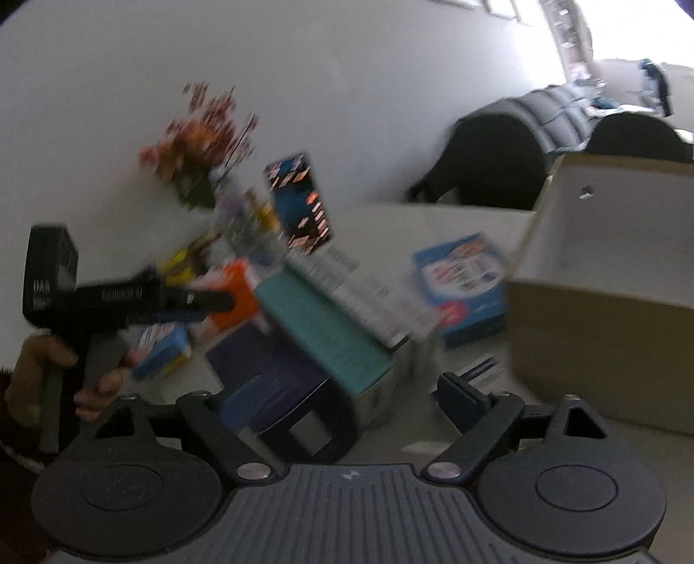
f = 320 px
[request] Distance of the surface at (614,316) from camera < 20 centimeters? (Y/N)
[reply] Y
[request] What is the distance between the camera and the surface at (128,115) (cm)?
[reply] 52.5 centimeters
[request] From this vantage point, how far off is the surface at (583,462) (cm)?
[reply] 5.0 centimeters
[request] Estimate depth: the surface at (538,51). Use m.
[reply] 1.845 meters
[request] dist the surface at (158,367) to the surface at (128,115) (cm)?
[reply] 58.1 centimeters
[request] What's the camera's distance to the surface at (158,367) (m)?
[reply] 0.427 meters
